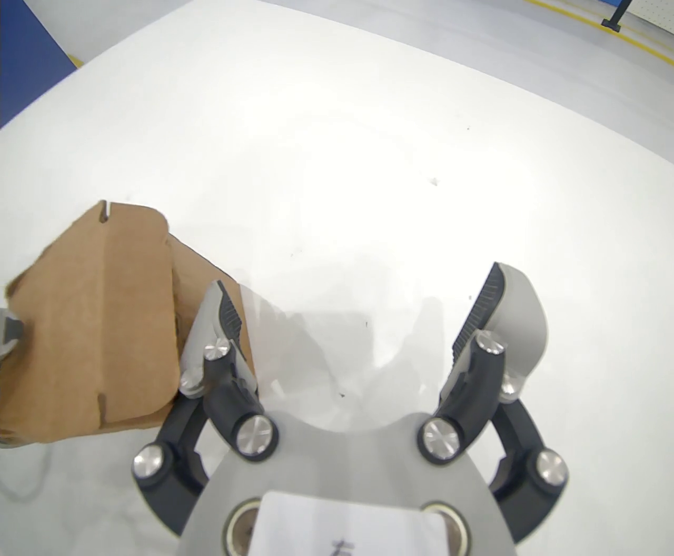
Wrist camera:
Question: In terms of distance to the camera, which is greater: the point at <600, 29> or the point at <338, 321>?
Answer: The point at <600, 29>, it's more distant.

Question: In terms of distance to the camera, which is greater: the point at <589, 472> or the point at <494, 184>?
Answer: The point at <494, 184>, it's more distant.

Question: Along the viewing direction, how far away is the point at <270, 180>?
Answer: I'd estimate 22.9cm.

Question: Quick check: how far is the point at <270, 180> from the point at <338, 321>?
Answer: Straight line: 14.4cm.

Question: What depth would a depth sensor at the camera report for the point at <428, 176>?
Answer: The depth is 23.2cm.

